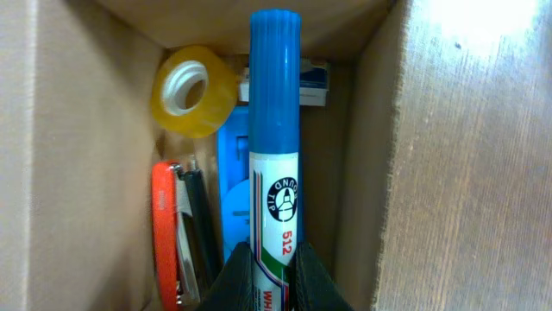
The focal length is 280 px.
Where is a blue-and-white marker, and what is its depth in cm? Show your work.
Location: (274, 53)
Opposite edges: (249, 160), (298, 160)
Size in the image = 298 - 249 = 49 px
Actual size ~ 1.4 cm
Distance = focal length * actual size / size in the image = 280 * 1.4 / 49 = 8.0 cm
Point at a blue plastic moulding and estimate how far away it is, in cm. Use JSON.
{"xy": [233, 142], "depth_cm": 17.8}
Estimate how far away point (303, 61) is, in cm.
17.1
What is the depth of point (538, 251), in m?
0.188
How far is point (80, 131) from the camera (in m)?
0.130
